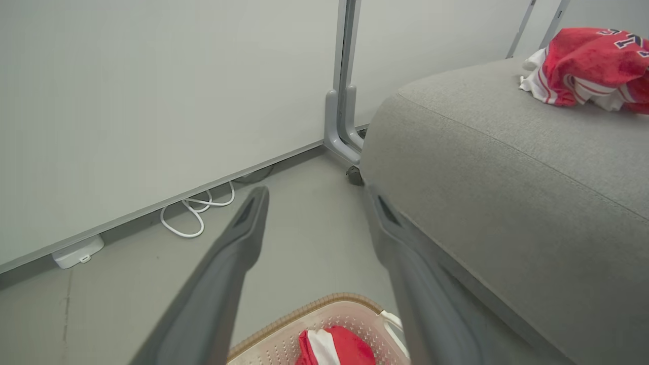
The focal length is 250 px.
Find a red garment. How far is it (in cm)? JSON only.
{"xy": [591, 62], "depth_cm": 32.8}
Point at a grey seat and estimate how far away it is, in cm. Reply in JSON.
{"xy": [512, 173], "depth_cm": 33.6}
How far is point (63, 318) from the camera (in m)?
0.45
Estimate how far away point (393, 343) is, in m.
0.33
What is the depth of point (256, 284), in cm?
52.6
